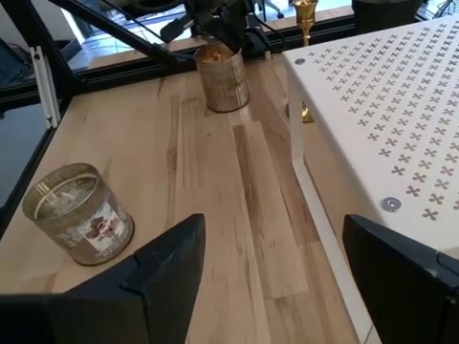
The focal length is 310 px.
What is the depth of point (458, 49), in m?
0.259
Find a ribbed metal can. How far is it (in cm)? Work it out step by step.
Location: (71, 205)
Opposite edges: (45, 177), (120, 252)
Size in pixels = √((120 - 45)² + (252 - 177)²) = 106 px
Physical size ≈ 11.4 cm
Depth = focal length × physical size / size in pixels = 310 × 11.4 / 106 = 33.3 cm
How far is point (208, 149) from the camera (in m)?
0.460
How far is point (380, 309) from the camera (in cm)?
8.3
